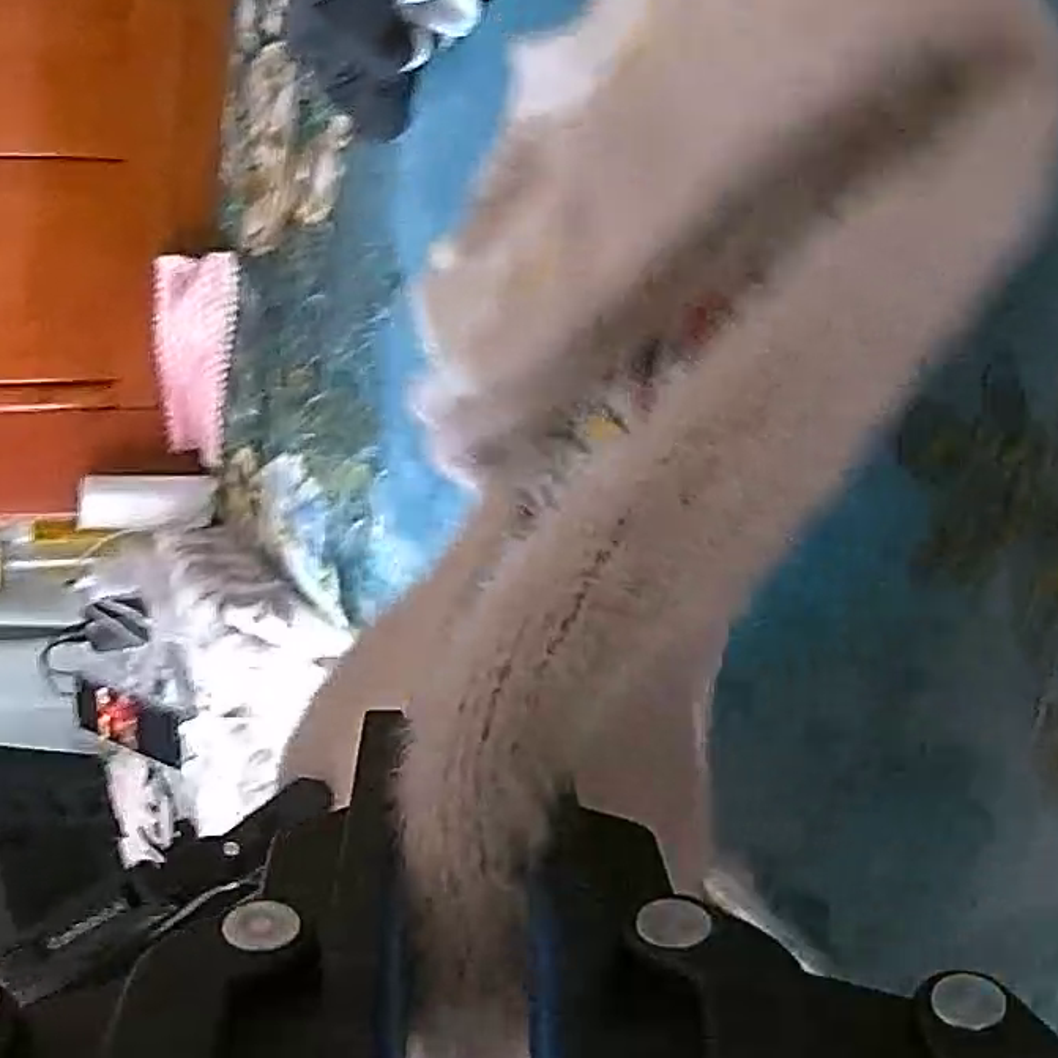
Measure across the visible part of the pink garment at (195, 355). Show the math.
Real size ≈ 22.4 cm
Edges: (195, 257), (195, 453)
Size in the image = 453 - 257 = 196 px
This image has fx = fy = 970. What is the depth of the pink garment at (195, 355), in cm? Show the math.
Distance from the camera = focal length × real size / size in the image = 970 × 22.4 / 196 = 110.9 cm
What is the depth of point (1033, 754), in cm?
21.9
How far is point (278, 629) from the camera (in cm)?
80.9
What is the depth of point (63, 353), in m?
1.054
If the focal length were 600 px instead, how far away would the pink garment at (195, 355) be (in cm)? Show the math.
Distance from the camera = focal length × real size / size in the image = 600 × 22.4 / 196 = 68.6 cm
